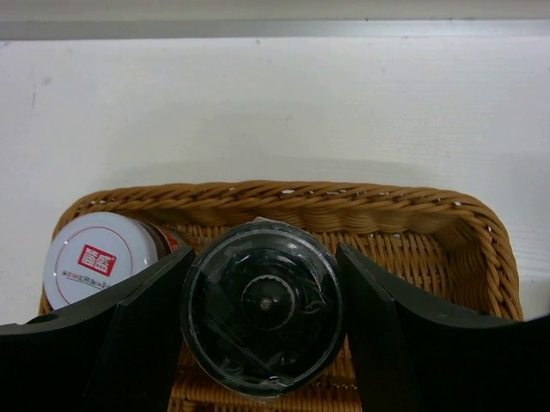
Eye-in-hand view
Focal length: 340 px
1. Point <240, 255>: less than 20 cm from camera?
yes
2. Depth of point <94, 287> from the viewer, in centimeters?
Close to 17 cm.
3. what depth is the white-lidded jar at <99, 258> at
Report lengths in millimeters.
Roughly 176 mm from the viewpoint.
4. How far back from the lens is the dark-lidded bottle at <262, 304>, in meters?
0.11 m or so.
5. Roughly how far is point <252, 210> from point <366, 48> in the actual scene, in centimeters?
That's roughly 19 cm.
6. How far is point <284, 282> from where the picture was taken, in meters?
0.12 m or so.
